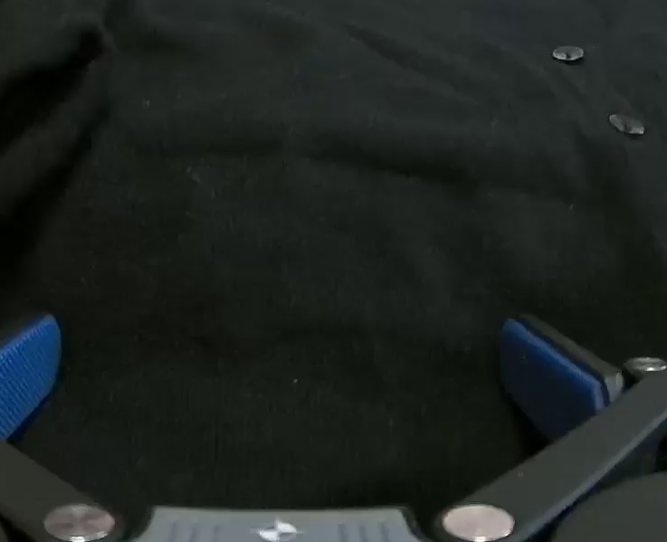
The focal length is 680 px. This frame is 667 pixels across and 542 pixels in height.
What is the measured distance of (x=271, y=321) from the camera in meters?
0.137

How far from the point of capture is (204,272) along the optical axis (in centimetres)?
14.4

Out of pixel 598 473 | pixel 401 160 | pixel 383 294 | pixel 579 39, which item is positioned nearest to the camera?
pixel 598 473

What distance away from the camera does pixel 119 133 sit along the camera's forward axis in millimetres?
174

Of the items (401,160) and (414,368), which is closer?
(414,368)

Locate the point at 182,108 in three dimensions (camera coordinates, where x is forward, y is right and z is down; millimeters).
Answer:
(184, -42, -45)

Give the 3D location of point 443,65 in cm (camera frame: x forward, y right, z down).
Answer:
(22.1, 3.8, -6.9)

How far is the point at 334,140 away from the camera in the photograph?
0.585 ft

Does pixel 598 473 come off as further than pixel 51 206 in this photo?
No

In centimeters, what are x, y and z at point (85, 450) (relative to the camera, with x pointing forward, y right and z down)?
(11.4, -4.3, 3.3)

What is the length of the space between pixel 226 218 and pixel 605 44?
0.591 feet

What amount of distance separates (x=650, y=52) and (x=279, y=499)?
0.752 ft

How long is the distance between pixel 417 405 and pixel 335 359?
18mm

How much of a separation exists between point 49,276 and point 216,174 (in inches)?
1.97

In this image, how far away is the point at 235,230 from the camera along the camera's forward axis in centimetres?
15.3

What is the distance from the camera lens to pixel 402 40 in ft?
0.765

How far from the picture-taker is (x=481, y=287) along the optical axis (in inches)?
5.78

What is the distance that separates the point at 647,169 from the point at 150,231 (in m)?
0.136

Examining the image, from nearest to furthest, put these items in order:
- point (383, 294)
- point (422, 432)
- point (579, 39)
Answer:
point (422, 432)
point (383, 294)
point (579, 39)

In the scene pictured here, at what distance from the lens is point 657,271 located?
15.1 cm

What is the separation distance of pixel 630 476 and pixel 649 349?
62 millimetres

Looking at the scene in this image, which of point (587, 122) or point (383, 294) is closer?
point (383, 294)

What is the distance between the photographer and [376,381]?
12.9 centimetres
